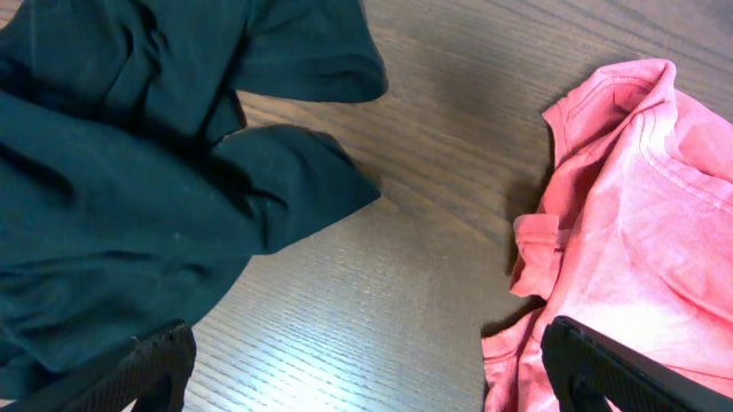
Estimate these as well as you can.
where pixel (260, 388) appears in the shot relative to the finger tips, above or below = below
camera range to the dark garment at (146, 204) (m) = 0.242
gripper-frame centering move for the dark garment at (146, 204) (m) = left: 0.146, down: 0.033
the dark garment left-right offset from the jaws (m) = left: 0.146
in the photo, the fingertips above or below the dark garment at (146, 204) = below
